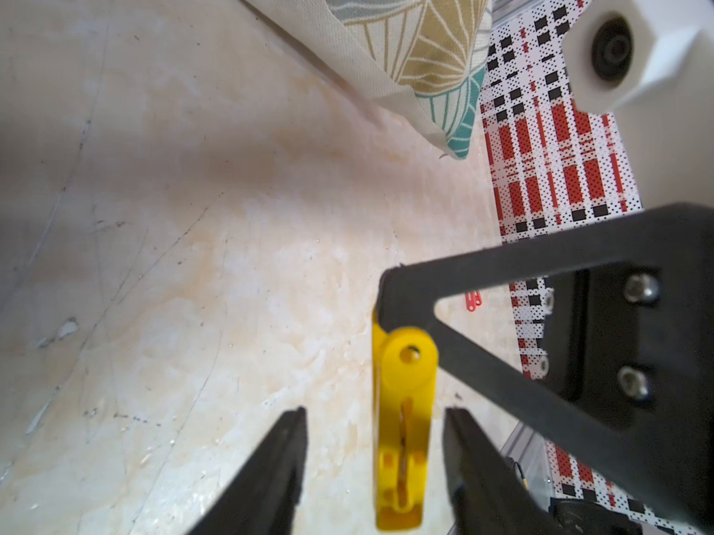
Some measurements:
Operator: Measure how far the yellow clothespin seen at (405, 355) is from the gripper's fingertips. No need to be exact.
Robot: Roughly 0.03 metres.
